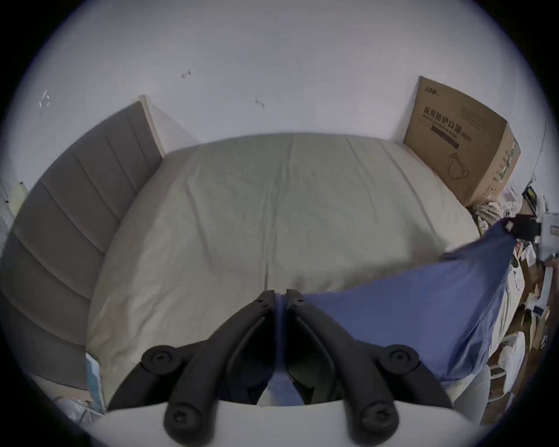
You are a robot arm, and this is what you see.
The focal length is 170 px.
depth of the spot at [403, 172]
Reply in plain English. Roughly 0.561 m.
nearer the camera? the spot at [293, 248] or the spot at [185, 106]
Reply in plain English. the spot at [293, 248]
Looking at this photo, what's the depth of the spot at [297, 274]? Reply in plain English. The camera is 0.319 m from the spot at [297, 274].
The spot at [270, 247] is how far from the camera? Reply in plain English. It's 0.360 m away.
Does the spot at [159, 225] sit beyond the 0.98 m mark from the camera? no
